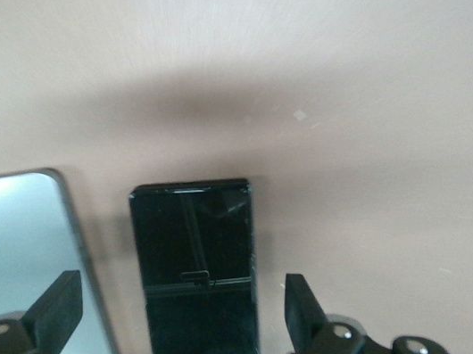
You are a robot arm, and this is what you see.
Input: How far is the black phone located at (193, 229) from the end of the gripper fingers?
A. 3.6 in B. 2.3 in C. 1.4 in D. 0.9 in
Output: C. 1.4 in
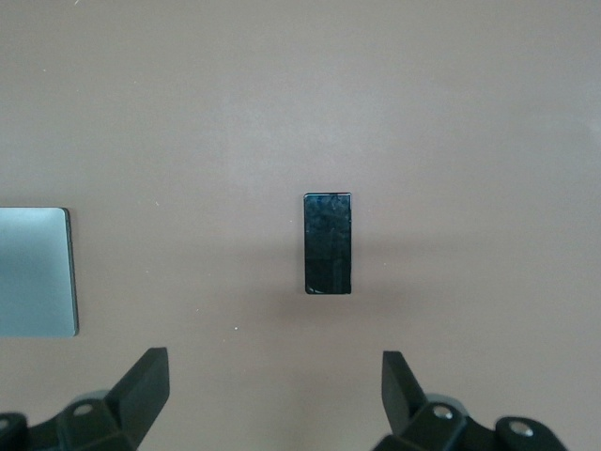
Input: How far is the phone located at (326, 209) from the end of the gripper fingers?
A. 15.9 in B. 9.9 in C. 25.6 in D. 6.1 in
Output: A. 15.9 in
